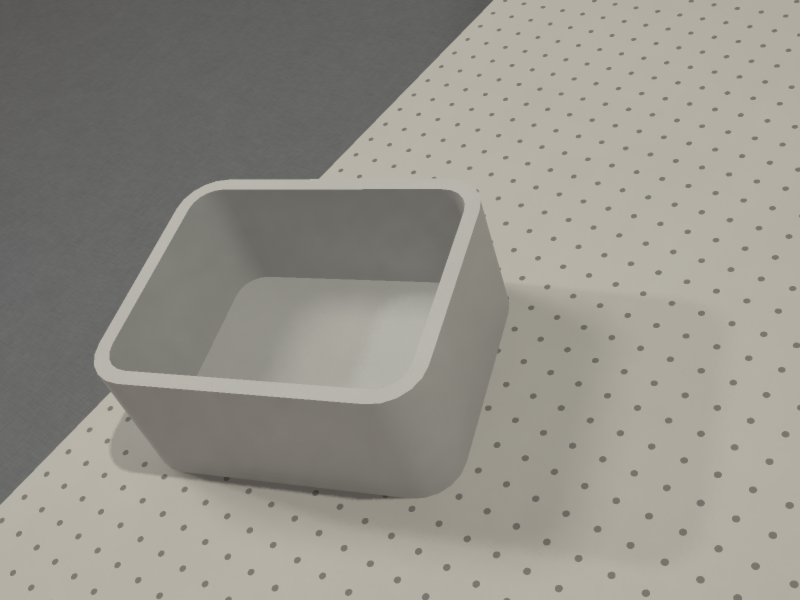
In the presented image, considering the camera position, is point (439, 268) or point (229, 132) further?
point (229, 132)

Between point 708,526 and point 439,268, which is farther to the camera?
point 439,268

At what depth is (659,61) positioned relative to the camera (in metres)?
0.382

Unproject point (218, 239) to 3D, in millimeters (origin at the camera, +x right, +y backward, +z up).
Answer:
(-58, -338, 19)

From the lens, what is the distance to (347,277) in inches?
13.48

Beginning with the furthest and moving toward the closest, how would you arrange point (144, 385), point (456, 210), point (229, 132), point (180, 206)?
point (229, 132), point (180, 206), point (456, 210), point (144, 385)

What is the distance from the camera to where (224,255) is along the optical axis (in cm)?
34.3

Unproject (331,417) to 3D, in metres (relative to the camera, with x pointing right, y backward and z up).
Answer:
(-0.017, -0.263, -0.029)

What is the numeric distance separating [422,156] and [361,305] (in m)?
0.074

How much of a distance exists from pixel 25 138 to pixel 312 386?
177.3 cm

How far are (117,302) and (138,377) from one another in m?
1.277

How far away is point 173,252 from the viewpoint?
317 millimetres

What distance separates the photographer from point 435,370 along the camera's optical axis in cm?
26.1

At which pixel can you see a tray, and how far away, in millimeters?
[314, 322], 334 millimeters

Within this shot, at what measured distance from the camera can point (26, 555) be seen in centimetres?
30.5

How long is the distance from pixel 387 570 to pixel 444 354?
0.058 m

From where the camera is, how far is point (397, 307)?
0.329 metres

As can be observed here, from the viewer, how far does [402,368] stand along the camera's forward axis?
311 mm
